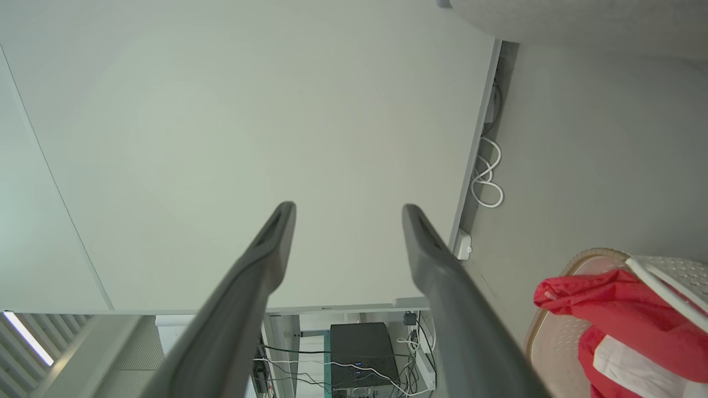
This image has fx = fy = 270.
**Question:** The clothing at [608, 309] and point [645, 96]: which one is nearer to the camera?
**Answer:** clothing at [608, 309]

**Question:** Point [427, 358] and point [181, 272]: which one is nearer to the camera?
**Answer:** point [181, 272]

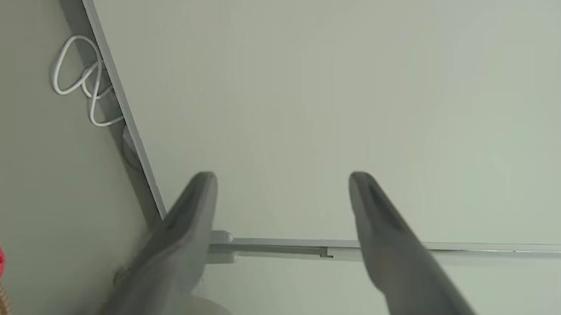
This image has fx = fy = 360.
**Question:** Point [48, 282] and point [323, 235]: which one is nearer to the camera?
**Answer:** point [48, 282]

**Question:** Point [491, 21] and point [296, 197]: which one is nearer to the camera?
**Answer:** point [491, 21]

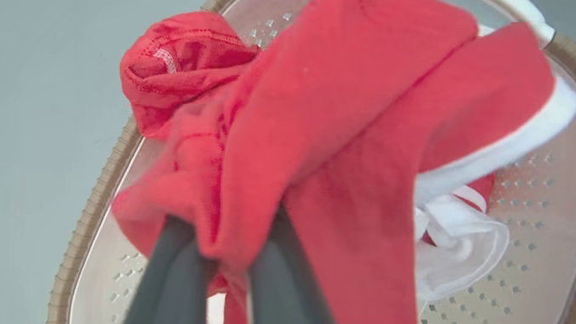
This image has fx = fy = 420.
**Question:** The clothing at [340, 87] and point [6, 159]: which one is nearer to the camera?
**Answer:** clothing at [340, 87]

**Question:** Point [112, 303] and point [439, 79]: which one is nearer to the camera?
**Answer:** point [439, 79]

